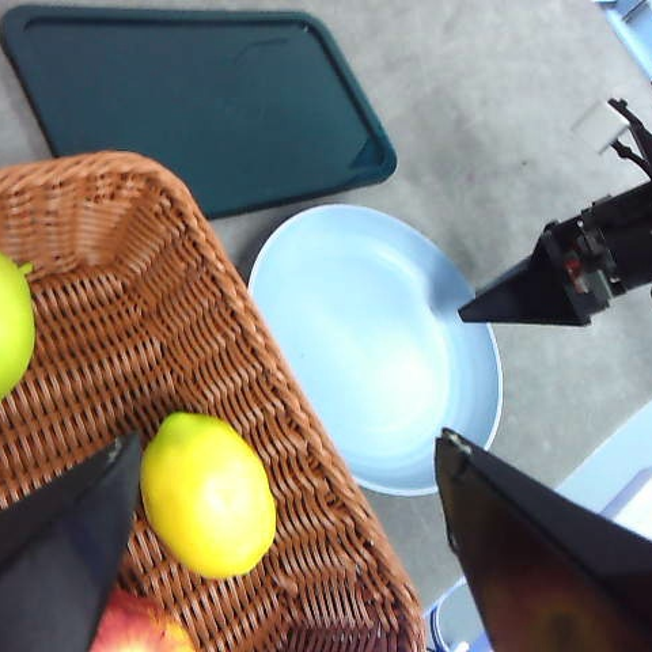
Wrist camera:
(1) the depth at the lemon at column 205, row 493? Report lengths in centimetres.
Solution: It's 26 centimetres away.
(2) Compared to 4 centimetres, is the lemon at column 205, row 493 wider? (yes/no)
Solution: Yes
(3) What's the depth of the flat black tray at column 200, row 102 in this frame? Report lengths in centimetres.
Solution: 44 centimetres from the camera.
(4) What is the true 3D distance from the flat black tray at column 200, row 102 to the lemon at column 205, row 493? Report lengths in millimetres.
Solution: Around 293 millimetres.
